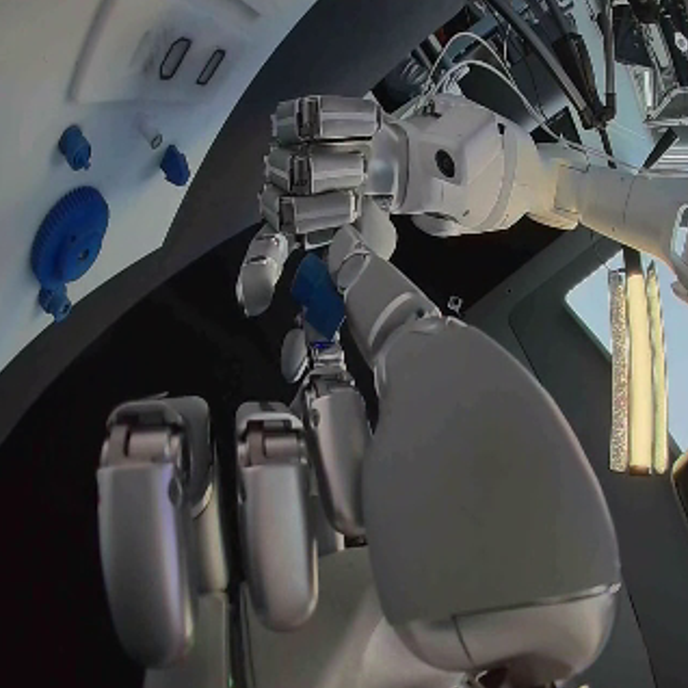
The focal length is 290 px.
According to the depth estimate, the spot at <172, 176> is 20.8 cm from the camera.
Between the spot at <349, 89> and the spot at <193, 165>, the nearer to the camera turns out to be the spot at <193, 165>.
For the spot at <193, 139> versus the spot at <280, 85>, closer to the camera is the spot at <193, 139>.
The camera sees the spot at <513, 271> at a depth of 272.9 cm.
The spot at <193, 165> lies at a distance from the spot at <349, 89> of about 32.1 cm.
